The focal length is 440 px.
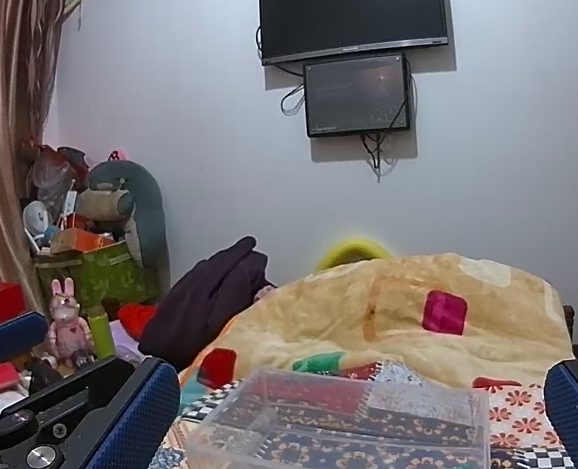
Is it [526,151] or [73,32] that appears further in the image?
[73,32]

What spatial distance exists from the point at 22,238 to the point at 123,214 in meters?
0.529

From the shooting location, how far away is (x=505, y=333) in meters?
0.751

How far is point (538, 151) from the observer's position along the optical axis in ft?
4.577

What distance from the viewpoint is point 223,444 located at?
1.300ft

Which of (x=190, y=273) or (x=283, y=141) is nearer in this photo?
(x=190, y=273)

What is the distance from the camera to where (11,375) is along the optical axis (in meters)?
0.921

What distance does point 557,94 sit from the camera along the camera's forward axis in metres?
1.325

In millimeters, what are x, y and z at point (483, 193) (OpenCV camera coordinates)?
(718, -157, 1506)

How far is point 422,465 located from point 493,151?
1355 millimetres

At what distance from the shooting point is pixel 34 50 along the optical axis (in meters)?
1.892

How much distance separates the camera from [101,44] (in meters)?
2.012

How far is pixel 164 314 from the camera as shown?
3.454 ft

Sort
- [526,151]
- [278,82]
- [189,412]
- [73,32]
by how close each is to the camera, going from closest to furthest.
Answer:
[189,412], [526,151], [278,82], [73,32]

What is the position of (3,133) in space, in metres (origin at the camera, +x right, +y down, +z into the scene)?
(-1.389, -0.476, 1.725)

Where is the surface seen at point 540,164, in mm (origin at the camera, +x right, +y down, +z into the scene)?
(916, -266, 1401)

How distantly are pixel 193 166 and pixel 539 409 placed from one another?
5.592 feet

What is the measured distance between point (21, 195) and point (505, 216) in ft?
7.421

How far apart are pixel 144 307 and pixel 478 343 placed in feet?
3.323

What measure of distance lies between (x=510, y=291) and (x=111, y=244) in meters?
1.578

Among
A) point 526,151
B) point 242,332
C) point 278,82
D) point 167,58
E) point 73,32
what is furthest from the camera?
point 73,32

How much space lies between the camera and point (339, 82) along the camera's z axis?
5.077 ft

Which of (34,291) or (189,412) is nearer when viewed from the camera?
(189,412)
